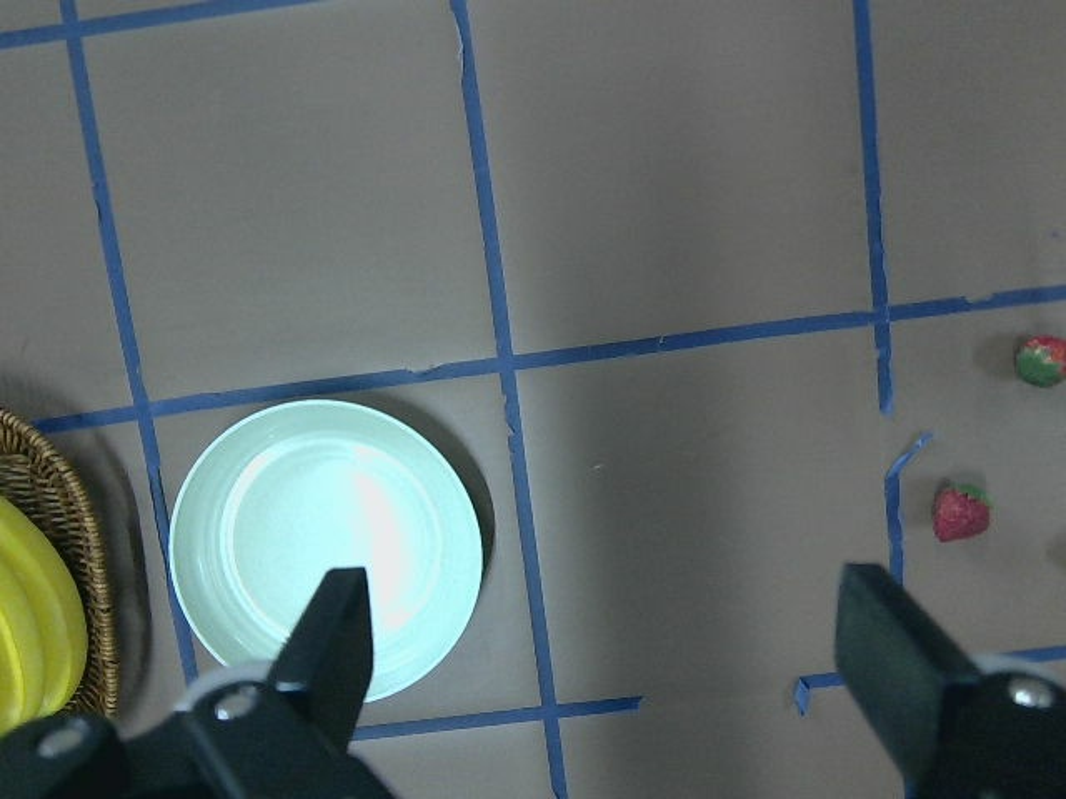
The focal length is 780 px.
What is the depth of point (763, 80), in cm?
47.3
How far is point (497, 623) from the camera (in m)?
0.519
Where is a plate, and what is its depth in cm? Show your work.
Location: (317, 486)
Endpoints: (175, 504), (478, 582)
Span in the image = sqrt((478 - 175)^2 + (582 - 504)^2) = 313 px
Actual span: about 19.7 cm
Distance = focal length * actual span / span in the image = 780 * 19.7 / 313 = 49.1 cm
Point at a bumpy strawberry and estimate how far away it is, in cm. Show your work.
Location: (960, 508)
Endpoints: (961, 485), (961, 538)
Span in the image = 538 - 485 = 53 px
Actual span: about 3.3 cm
Distance = focal length * actual span / span in the image = 780 * 3.3 / 53 = 48.6 cm
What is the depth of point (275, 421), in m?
0.487
